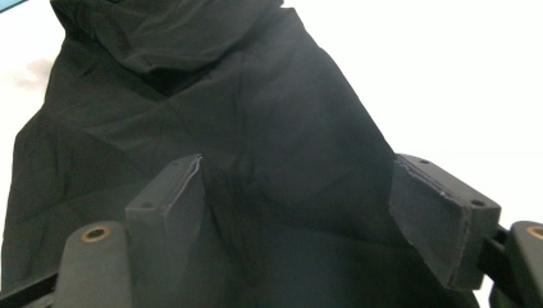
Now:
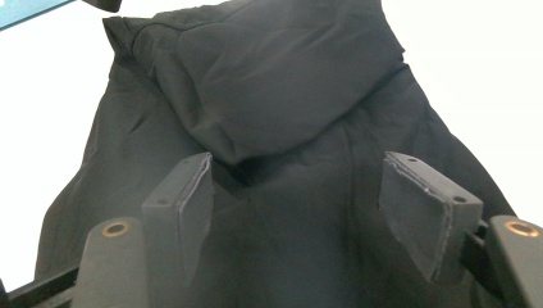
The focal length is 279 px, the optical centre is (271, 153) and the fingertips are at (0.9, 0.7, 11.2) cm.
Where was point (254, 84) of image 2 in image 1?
[174, 33]
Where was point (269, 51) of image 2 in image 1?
[185, 9]
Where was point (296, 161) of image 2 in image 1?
[208, 78]
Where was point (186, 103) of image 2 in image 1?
[118, 46]
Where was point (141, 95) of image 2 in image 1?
[87, 57]
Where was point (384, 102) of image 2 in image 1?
[273, 34]
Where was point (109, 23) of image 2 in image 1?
[56, 4]
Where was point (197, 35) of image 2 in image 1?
[128, 3]
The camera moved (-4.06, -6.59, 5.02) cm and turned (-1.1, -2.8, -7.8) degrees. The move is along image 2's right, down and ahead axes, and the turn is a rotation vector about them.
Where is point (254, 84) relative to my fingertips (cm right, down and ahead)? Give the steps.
Same point in image 1: (174, 33)
Lens distortion: small
Without the rotation = (174, 33) rotated by (1.1, 2.8, 7.8) degrees = (206, 17)
Shift in y = 17 − 84 = -67 px
Pixels from centre = 17 − 153 = -136 px
Depth = (focal length × move down − pixels from centre × move ahead) / shift = (279 × (-6.59) − (-136) × 5.02) / (-67) = (-1838.61 − (-682.72)) / (-67) = -1155.89 / (-67) = 17.3 cm
Right of the camera = (x − centre x) × depth / focal length = (254 − 271) × 17.3 / 279 = -1.1 cm
Down from the camera = (y − centre y) × depth / focal length = (84 − 153) × 17.3 / 279 = -4.3 cm
From the fingertips = (right, down, depth) − fingertips = (-1.1, -4.3, 17.3) − (0.9, 0.7, 11.2) = (-2.0, -5.0, 6.1) cm
Would the fingertips close on that exact spot? no
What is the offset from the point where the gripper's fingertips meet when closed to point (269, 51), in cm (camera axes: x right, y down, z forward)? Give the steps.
Same point in image 1: (185, 9)
Lens distortion: small
Without the rotation = (185, 9) rotated by (1.1, 2.8, 7.8) degrees = (219, -5)
Shift in y = -5 − 51 = -56 px
Pixels from centre = -5 − 153 = -158 px
Depth = (focal length × move down − pixels from centre × move ahead) / shift = (279 × (-6.59) − (-158) × 5.02) / (-56) = (-1838.61 − (-793.16)) / (-56) = -1045.45 / (-56) = 18.7 cm
Right of the camera = (x − centre x) × depth / focal length = (269 − 271) × 18.7 / 279 = -0.1 cm
Down from the camera = (y − centre y) × depth / focal length = (51 − 153) × 18.7 / 279 = -6.8 cm
From the fingertips = (right, down, depth) − fingertips = (-0.1, -6.8, 18.7) − (0.9, 0.7, 11.2) = (-1.0, -7.5, 7.5) cm
Would the fingertips close on that exact spot? no
